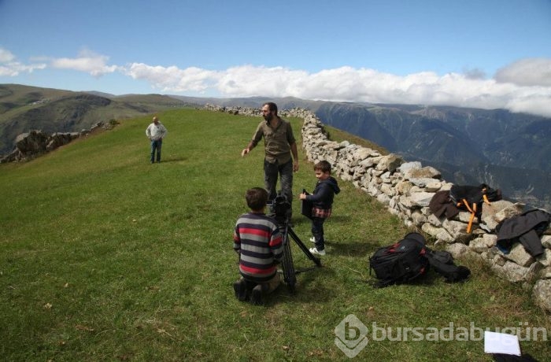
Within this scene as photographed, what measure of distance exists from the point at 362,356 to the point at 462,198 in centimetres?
541

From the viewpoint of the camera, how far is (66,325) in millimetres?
6113

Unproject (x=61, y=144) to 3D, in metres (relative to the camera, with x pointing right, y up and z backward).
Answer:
(-27.75, 4.73, -41.50)

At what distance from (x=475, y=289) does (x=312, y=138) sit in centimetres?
1943

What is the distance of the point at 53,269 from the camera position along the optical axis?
28.1 feet

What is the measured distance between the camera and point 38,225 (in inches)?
509

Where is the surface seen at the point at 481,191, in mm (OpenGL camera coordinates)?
(5388, -278, -8398)

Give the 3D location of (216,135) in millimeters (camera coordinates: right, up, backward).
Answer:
(-5951, 4532, -32125)

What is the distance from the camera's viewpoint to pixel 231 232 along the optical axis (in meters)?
10.8

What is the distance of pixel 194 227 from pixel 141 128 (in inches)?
1380

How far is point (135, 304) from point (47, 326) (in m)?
1.54

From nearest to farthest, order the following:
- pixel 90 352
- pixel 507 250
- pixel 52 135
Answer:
pixel 90 352 < pixel 507 250 < pixel 52 135

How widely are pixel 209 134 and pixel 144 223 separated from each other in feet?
71.6

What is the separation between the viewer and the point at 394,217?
11.4 meters

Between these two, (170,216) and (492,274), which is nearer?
(492,274)

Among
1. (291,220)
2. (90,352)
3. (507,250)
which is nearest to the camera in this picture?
(90,352)

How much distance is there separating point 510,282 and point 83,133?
4969 centimetres

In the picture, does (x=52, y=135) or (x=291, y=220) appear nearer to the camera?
(x=291, y=220)

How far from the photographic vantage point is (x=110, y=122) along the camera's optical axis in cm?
4644

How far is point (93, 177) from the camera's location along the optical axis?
2194 cm

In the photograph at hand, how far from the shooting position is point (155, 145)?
23.7 metres

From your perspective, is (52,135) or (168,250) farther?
(52,135)

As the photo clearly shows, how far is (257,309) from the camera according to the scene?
21.3 feet
